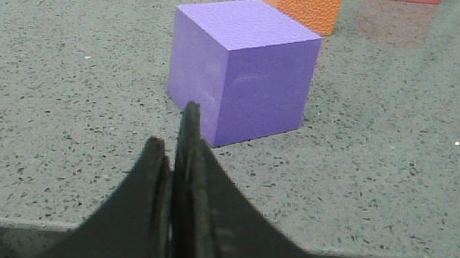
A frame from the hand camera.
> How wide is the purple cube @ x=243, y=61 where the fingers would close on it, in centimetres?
That'd be about 8.1 cm.
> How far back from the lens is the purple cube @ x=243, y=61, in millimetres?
Close to 223 mm.
